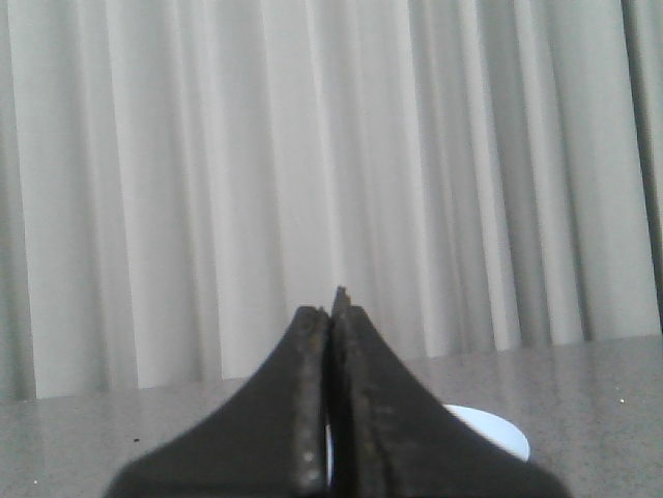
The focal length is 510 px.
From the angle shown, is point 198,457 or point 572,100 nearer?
point 198,457

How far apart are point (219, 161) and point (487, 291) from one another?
0.457m

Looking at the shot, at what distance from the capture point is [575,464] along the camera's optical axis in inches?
15.83

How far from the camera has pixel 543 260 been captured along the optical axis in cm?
78.4

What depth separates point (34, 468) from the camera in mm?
518

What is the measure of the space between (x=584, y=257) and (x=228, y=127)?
1.944ft

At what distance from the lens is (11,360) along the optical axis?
0.802 metres

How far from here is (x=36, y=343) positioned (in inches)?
30.64

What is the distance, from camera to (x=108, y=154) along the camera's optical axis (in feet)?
2.641

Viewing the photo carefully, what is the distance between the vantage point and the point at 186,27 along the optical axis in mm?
795

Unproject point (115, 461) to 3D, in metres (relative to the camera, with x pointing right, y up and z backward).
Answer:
(-0.216, -0.234, -0.511)

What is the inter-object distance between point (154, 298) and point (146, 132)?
256mm

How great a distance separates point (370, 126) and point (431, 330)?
1.082 ft

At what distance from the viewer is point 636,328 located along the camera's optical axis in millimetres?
771

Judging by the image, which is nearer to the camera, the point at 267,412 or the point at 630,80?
the point at 267,412

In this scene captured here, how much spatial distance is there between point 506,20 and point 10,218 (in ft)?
2.733

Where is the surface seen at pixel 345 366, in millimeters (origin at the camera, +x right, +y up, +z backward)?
(2, -26, -94)

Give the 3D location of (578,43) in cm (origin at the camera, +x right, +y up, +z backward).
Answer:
(37.9, 28.1, -78.9)

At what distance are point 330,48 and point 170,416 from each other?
56.7 cm

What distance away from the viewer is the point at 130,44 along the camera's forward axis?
2.571ft

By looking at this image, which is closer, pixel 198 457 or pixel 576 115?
pixel 198 457
